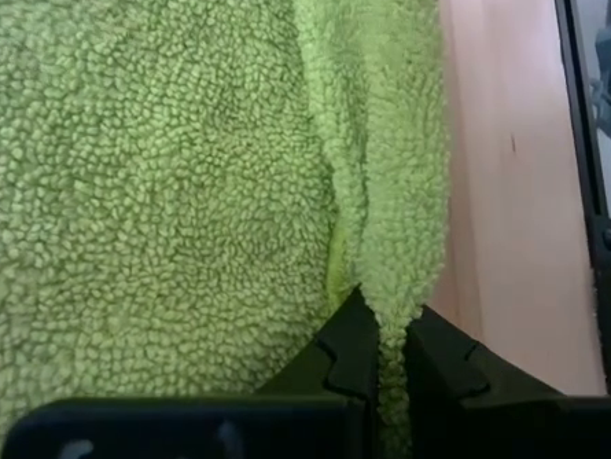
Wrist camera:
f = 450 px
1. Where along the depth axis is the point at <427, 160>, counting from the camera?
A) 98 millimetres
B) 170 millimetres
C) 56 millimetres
A)
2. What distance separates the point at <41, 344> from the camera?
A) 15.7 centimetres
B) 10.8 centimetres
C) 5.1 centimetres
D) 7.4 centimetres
D)
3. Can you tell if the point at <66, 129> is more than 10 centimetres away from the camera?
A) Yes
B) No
B)
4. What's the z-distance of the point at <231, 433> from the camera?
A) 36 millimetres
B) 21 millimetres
A)
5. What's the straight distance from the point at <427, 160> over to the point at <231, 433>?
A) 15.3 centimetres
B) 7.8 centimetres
B)
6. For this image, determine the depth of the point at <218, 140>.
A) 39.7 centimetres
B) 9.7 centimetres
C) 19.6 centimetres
B)
